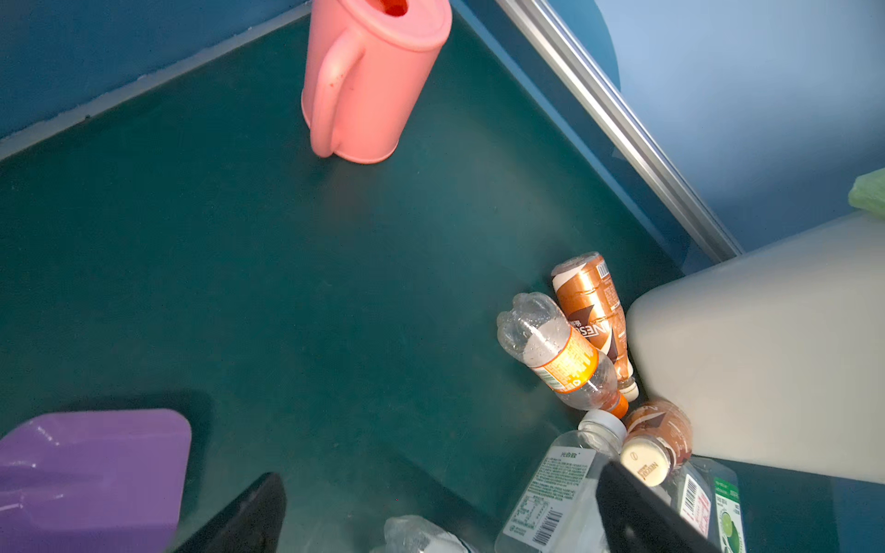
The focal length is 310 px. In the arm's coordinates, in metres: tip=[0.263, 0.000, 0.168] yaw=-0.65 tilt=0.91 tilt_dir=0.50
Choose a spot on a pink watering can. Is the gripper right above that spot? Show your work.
Pink watering can: at (376, 41)
Going straight down, the gripper lands at: (333, 443)
Offset right in the picture ≈ -0.018 m (measured in the arm's xy plane; from this camera angle, the point appears right of the landing spot)
Offset up in the picture ≈ 0.227 m
Picture right, in the arm's axes = (cos(yaw), sin(yaw)) = (cos(-0.65), sin(-0.65)) = (0.796, -0.605)
Picture up, in the arm's axes = (-sin(yaw), cos(yaw)) = (0.605, 0.796)
Move = offset right × picture right + offset up × picture up = -0.018 × (0.796, -0.605) + 0.227 × (0.605, 0.796) = (0.123, 0.192) m
Target = tip + move = (0.263, 0.000) + (0.123, 0.192) = (0.386, 0.192) m
Distance to move = √(0.123² + 0.192²) = 0.228 m
Lined up (within 0.02 m)? 0.228 ≥ 0.02, so no
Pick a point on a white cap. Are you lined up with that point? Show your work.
White cap: at (643, 457)
Going straight down, the gripper lands at: (333, 443)
Offset right in the picture ≈ 0.227 m
Offset up in the picture ≈ -0.013 m
Picture right, in the arm's axes = (cos(yaw), sin(yaw)) = (cos(-0.65), sin(-0.65)) = (0.796, -0.605)
Picture up, in the arm's axes = (-sin(yaw), cos(yaw)) = (0.605, 0.796)
Move = offset right × picture right + offset up × picture up = 0.227 × (0.796, -0.605) + (-0.013) × (0.605, 0.796) = (0.173, -0.148) m
Target = tip + move = (0.263, 0.000) + (0.173, -0.148) = (0.436, -0.148) m
Distance to move = √(0.173² + (-0.148)²) = 0.228 m
Lined up (within 0.02 m)? 0.228 ≥ 0.02, so no
